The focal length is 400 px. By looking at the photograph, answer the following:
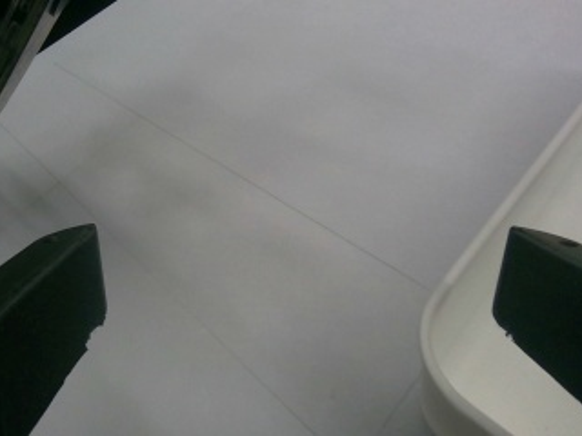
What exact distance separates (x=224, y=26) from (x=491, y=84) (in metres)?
0.27

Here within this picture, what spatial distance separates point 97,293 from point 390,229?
18.5cm

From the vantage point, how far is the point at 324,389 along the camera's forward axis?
0.637 feet

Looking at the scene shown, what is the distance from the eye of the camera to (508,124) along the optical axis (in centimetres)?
26.8

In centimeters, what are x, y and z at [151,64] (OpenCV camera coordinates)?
(-14.7, -16.2, 40.4)

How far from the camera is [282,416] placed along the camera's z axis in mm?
191

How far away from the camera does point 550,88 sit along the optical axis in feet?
0.92

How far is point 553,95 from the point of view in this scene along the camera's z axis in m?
0.28

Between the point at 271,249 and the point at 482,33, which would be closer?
the point at 271,249

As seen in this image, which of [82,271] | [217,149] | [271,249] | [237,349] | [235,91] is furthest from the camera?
[235,91]

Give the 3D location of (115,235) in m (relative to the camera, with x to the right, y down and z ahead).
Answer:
(-0.128, 0.013, 0.279)

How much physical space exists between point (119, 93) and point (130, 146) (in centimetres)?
8.7

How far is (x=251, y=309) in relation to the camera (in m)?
0.23

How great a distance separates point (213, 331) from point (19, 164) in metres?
0.27

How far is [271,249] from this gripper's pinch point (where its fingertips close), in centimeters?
13.4

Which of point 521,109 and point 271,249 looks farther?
point 521,109

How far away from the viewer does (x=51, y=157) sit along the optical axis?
34.7 cm

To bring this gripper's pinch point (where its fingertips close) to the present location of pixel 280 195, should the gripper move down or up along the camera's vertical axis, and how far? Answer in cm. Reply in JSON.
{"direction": "up", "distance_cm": 2.2}

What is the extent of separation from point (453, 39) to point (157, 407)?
341 mm

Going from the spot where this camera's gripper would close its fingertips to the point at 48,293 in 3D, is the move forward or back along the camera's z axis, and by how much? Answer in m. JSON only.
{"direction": "back", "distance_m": 0.047}

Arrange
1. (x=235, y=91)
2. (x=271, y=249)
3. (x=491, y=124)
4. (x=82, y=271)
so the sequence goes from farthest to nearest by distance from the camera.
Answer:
(x=235, y=91), (x=491, y=124), (x=271, y=249), (x=82, y=271)

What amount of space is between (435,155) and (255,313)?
0.15 meters

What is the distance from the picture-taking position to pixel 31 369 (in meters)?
0.06

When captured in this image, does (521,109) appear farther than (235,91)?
No

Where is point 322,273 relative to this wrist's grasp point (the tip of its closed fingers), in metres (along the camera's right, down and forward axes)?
(0.018, 0.026, 0.117)

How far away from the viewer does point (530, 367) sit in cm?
18.2

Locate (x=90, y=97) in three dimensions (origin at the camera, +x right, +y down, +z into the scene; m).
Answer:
(-0.208, -0.125, 0.393)
